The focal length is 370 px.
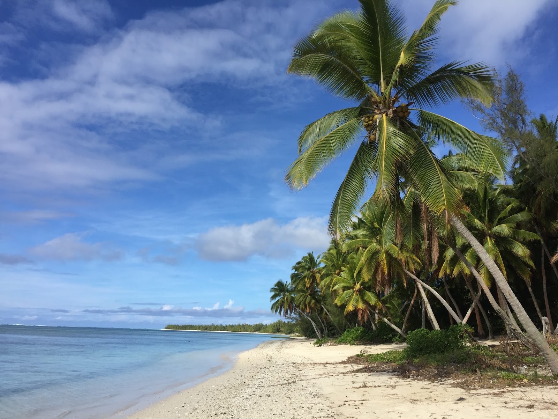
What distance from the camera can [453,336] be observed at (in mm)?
11555

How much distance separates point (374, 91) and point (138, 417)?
10073 millimetres

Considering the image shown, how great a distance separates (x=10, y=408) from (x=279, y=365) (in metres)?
10.9

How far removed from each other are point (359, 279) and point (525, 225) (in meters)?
11.1

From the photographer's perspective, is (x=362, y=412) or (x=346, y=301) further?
(x=346, y=301)

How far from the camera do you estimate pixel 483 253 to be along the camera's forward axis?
326 inches

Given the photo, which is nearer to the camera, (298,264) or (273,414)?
(273,414)

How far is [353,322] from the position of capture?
37.9 metres

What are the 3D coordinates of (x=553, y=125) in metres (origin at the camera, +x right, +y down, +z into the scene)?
(10.76, -3.29, 14.36)

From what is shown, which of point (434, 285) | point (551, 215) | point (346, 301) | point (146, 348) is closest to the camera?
point (551, 215)

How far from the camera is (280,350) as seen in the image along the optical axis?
103ft

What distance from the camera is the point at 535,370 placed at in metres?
7.99

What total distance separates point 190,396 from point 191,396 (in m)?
0.03

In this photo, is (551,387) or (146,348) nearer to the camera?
(551,387)

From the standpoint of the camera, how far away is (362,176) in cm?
916

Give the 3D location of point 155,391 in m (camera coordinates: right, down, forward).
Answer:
(-4.68, 6.87, 13.87)

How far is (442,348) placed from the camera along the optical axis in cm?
1158

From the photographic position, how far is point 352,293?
2577 centimetres

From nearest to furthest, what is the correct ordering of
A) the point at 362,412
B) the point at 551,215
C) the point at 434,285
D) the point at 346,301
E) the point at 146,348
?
the point at 362,412 → the point at 551,215 → the point at 434,285 → the point at 346,301 → the point at 146,348

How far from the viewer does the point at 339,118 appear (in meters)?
9.85

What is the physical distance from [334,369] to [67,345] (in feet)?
141

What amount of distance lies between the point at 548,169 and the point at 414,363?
7922 mm

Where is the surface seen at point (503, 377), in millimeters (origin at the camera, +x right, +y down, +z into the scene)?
(4959, 3703, 8102)
